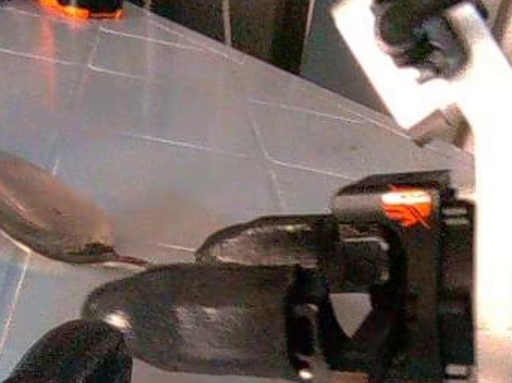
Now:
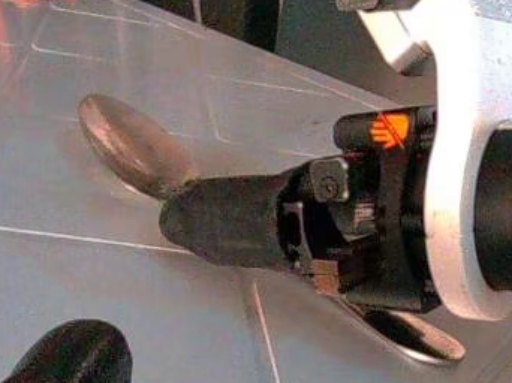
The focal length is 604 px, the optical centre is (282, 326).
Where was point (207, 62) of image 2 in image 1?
[248, 86]
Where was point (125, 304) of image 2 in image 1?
hidden
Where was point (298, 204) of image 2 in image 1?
moved
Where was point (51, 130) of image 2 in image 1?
[117, 145]
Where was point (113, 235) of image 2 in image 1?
[185, 242]
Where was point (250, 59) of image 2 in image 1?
[287, 85]
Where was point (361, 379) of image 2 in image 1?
hidden
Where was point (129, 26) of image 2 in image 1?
[173, 49]
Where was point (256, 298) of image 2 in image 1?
hidden
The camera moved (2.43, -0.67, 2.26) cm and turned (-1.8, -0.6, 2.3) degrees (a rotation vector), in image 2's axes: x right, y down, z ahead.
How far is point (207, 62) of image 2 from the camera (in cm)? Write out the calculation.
In image 1: (248, 86)
Lens distortion: small
Without the rotation = (248, 86) rotated by (1.8, 0.6, -2.3) degrees = (244, 65)
Disparity in x = 244 - 207 = 37 px
Pixels from centre = 244 - 282 = -38 px
Depth = (focal length * move right - pixels from centre * move ahead) / disparity = (604 * 2.43 - (-38) * 2.26) / 37 = (1467.72 - (-85.88)) / 37 = 1553.6 / 37 = 42.0 cm
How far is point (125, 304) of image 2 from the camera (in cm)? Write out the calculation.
In image 1: hidden, so can't triangulate
Depth: about 19.5 cm
